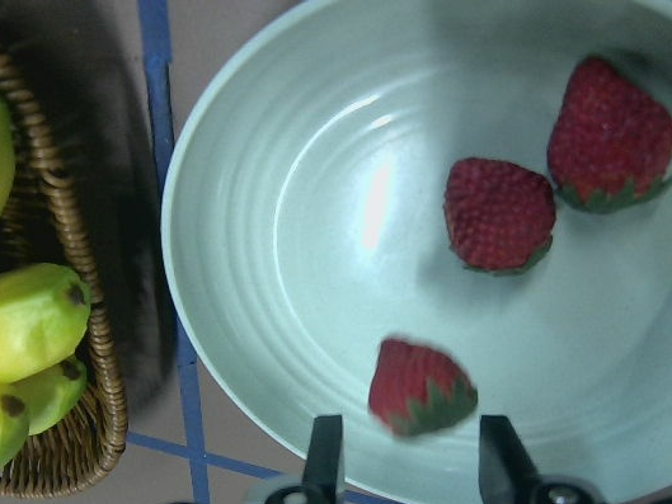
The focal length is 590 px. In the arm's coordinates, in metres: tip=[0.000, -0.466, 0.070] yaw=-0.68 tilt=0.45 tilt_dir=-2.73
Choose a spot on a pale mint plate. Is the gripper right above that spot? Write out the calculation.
Pale mint plate: pixel (620, 354)
Spot straight below the gripper: (442, 316)
Offset right in the image ≈ 0.061 m
Offset up in the image ≈ -0.007 m
Image right, in the arm's axes = (cos(yaw), sin(yaw)) = (cos(-0.68), sin(-0.68)) = (0.778, -0.629)
Image up, in the arm's axes = (-sin(yaw), cos(yaw)) = (0.629, 0.778)
Move = offset right × image right + offset up × image up = 0.061 × (0.778, -0.629) + (-0.007) × (0.629, 0.778) = (0.043, -0.044) m
Target = tip + move = (0.000, -0.466) + (0.043, -0.044) = (0.043, -0.510) m
Length of the move = √(0.043² + (-0.044)²) = 0.062 m
Lined up (within 0.02 m)? 0.062 ≥ 0.02, so no
